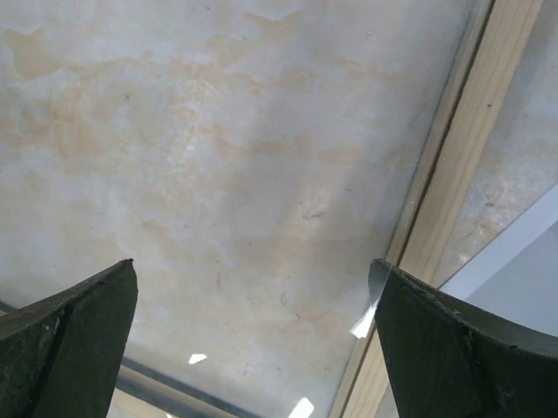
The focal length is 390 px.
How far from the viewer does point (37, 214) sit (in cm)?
24.7

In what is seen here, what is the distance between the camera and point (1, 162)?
0.244 metres

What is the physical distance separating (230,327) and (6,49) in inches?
8.40

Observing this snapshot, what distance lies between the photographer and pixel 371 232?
7.49 inches

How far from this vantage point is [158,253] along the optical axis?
228mm

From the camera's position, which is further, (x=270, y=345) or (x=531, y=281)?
(x=270, y=345)

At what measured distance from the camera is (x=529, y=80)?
0.518 feet

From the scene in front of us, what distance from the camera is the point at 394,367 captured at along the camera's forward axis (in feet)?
0.397

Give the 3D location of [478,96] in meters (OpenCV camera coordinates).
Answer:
(0.074, -0.042, 0.146)

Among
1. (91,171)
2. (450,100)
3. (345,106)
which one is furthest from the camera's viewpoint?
(91,171)

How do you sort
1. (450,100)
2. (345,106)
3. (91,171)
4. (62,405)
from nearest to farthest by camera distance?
(62,405)
(450,100)
(345,106)
(91,171)

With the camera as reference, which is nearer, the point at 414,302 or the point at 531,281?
the point at 414,302

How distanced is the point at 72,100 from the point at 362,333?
0.209 meters

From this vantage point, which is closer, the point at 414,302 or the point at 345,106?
the point at 414,302

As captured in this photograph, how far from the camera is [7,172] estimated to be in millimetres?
245

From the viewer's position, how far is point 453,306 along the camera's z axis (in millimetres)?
99

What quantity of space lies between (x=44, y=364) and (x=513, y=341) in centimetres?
9.7

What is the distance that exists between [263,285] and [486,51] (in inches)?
5.85

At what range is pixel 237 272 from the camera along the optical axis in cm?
21.6

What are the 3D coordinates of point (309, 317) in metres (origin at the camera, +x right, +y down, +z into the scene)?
(0.016, 0.060, 0.211)

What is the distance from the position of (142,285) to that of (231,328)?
63 mm

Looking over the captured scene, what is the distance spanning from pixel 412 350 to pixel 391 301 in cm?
2.0

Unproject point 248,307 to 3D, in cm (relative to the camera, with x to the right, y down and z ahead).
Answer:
(-1.8, 5.6, 22.0)
